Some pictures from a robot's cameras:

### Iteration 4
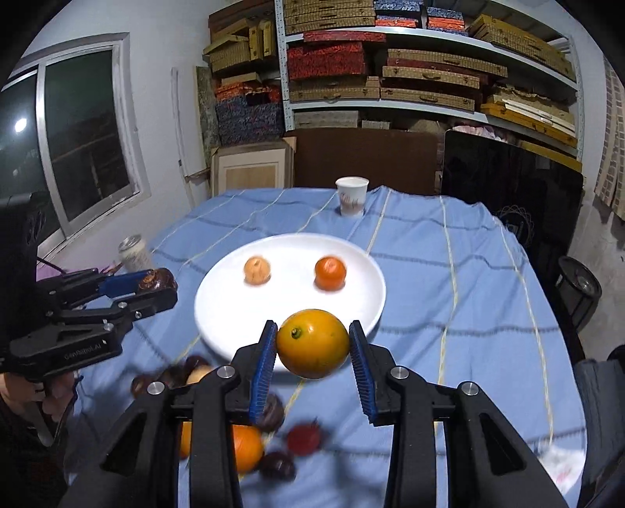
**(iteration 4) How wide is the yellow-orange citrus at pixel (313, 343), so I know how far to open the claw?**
0.035 meters


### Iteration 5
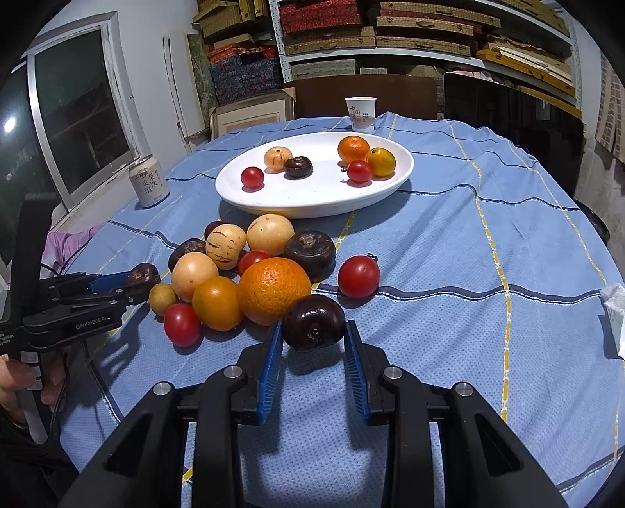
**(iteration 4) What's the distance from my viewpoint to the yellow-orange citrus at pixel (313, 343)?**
0.104 meters

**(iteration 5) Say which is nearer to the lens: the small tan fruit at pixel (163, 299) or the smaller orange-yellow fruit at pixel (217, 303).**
the smaller orange-yellow fruit

